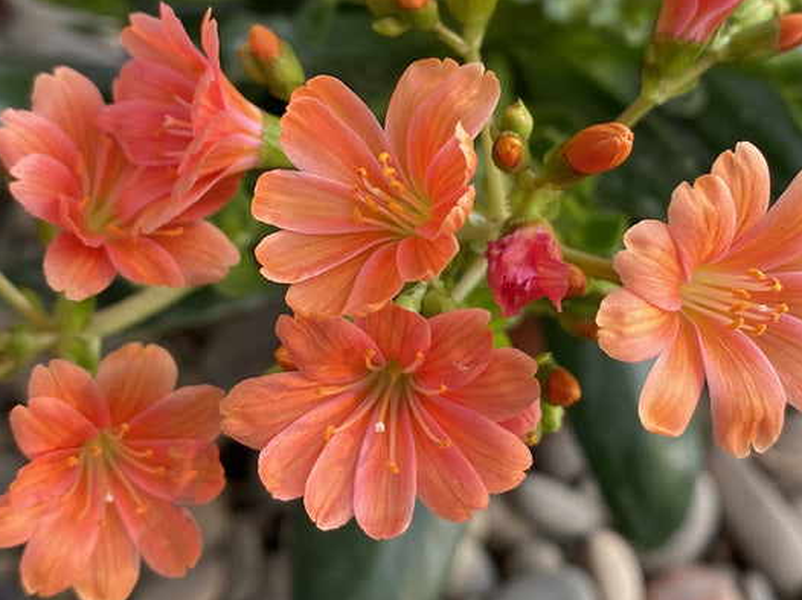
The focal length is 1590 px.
Out of the dark green leaf near [627, 445] and the coral orange flower near [389, 418], which one is the farther away?

The dark green leaf.

Camera-to-flower stem near [134, 309] range?

About 17.9 centimeters.

I'm wondering how far the flower stem near [134, 309] is from the coral orange flower near [389, 418].

About 4.3 centimeters.

Which sits further from the lens, the spot at pixel [407, 408] or the spot at pixel [522, 559]?

The spot at pixel [522, 559].

what depth is the flower petal near [741, 392] at

About 14.5 centimeters.

I'd like the distance from the camera to the spot at pixel [317, 174].

About 14.9 centimeters.

